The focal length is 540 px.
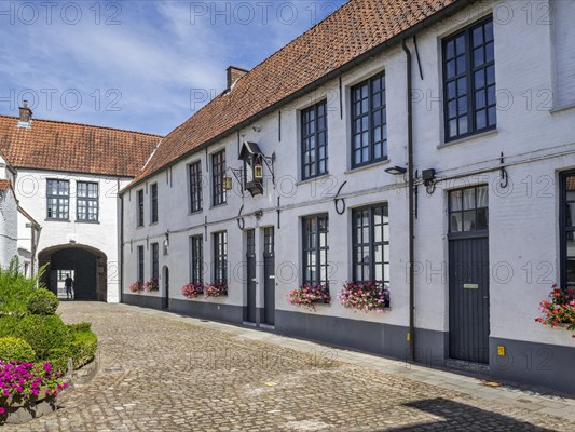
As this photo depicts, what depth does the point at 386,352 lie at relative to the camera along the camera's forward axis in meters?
10.3

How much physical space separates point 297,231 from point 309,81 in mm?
3635

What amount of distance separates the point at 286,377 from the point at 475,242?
376cm

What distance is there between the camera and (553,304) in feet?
23.6

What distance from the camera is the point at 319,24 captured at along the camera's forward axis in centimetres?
1560

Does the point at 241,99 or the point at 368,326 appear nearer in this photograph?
the point at 368,326

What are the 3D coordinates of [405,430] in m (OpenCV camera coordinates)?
(1.27, 2.31, 5.81)

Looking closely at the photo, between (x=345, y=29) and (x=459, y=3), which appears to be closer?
(x=459, y=3)

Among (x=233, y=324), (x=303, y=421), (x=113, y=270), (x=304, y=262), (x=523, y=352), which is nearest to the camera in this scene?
(x=303, y=421)

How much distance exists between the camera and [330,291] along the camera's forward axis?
39.5 feet

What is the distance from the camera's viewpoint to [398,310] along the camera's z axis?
10064mm

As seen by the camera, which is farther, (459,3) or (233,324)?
(233,324)

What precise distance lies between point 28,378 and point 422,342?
631 cm

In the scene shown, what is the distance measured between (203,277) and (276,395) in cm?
1203

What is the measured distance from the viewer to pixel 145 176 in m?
24.9

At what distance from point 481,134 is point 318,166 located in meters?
4.96

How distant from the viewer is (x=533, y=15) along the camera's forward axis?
25.5 ft

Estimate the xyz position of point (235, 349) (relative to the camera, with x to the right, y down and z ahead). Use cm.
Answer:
(-111, 285, 1156)

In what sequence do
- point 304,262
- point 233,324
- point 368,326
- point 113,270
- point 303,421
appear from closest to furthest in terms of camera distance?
point 303,421 → point 368,326 → point 304,262 → point 233,324 → point 113,270

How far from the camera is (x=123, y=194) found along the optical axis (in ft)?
95.4

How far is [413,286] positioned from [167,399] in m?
4.72

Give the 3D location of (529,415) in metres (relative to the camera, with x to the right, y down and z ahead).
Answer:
(2.85, 2.34, 6.31)

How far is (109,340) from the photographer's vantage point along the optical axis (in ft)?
43.4
